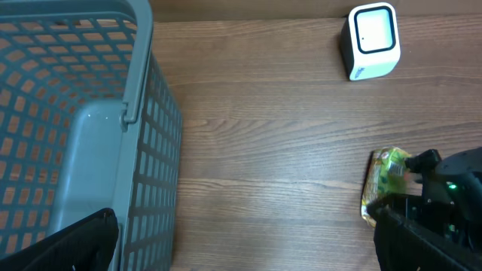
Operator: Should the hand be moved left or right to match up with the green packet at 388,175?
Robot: From what I can see, right.
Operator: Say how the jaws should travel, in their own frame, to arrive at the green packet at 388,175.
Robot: Move the gripper 0.254 m right, 0.175 m down and 0.279 m forward.
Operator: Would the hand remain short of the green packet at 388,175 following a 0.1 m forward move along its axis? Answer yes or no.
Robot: Yes
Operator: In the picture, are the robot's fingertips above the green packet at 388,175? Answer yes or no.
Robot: No.
